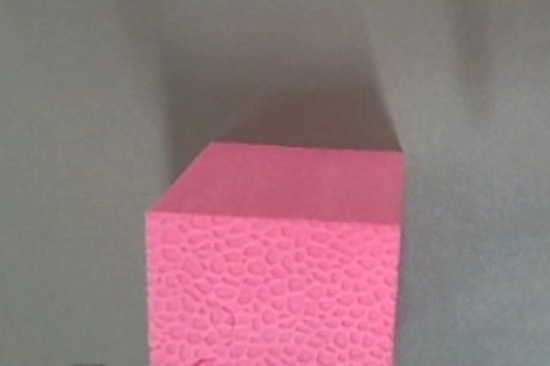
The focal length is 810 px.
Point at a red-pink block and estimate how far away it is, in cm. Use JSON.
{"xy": [273, 242], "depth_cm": 19.0}
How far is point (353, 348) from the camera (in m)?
0.20
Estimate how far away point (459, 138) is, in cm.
24.5
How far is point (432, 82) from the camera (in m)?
0.24
